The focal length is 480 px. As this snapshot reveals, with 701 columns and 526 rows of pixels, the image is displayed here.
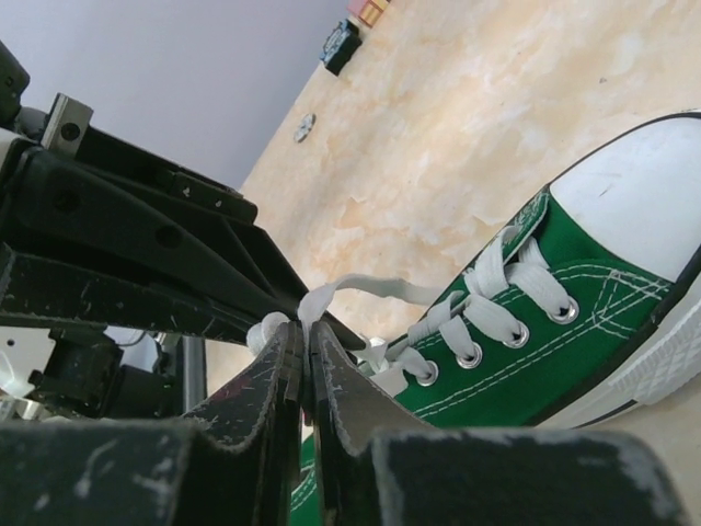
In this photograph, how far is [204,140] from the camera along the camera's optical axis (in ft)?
2.314

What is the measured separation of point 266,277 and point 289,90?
1.852ft

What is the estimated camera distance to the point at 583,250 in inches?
6.49

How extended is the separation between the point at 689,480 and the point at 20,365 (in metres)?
0.497

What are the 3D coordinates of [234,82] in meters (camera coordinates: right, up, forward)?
(-0.168, 0.260, 0.675)

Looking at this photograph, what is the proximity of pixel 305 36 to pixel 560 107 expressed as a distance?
0.501 m

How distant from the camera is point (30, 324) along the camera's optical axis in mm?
149

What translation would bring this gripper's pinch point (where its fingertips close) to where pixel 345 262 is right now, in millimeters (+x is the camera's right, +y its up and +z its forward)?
(10, 22, 225)

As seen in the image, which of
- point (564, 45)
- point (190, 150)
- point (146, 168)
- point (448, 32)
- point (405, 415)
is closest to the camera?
point (405, 415)

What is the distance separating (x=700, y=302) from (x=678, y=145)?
2.02 inches

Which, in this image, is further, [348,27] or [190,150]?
[190,150]

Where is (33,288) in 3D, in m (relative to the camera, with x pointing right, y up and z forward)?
(-0.096, -0.008, 0.135)

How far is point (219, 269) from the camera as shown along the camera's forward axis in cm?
16.2

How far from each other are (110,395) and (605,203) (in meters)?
0.498

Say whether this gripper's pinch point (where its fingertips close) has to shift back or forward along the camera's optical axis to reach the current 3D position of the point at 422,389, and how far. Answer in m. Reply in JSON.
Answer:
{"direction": "forward", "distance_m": 0.029}

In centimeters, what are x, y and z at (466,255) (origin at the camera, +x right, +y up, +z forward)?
(6.5, 0.4, 27.3)

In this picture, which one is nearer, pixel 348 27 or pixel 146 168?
pixel 146 168

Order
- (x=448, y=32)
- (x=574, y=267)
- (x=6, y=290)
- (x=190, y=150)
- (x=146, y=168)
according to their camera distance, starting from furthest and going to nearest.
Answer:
1. (x=190, y=150)
2. (x=448, y=32)
3. (x=146, y=168)
4. (x=574, y=267)
5. (x=6, y=290)

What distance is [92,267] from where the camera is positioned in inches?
5.70

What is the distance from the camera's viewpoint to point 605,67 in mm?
251

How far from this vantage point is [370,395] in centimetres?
8.9

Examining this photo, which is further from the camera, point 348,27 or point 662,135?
point 348,27

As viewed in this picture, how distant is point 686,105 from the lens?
208 mm

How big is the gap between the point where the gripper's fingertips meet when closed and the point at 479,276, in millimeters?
74

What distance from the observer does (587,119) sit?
0.246 m

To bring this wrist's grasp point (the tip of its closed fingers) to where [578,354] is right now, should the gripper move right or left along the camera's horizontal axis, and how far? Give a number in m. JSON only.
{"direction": "right", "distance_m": 0.088}

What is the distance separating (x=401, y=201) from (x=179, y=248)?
21.8cm
